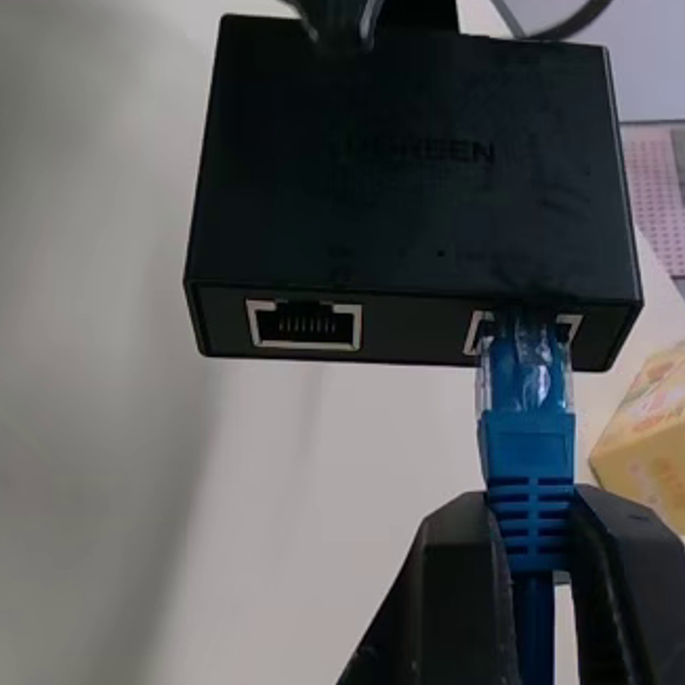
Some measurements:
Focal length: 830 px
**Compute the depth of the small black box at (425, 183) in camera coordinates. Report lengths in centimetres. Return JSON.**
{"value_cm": 12.2}

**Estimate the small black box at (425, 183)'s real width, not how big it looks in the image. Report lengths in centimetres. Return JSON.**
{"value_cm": 6.3}

